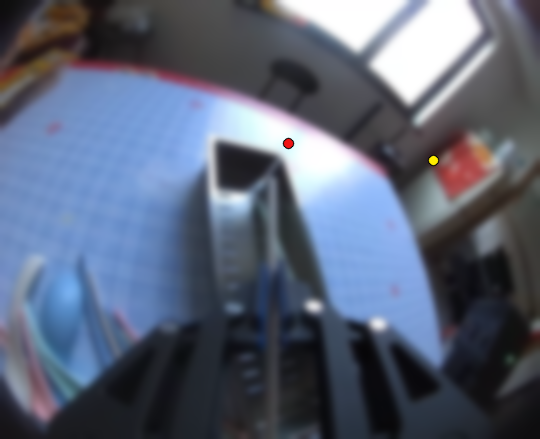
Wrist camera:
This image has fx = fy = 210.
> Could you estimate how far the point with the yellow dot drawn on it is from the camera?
The camera is 1.346 meters from the point with the yellow dot drawn on it.
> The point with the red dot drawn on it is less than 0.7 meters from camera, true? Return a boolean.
True
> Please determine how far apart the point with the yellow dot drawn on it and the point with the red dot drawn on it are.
roughly 1.746 meters
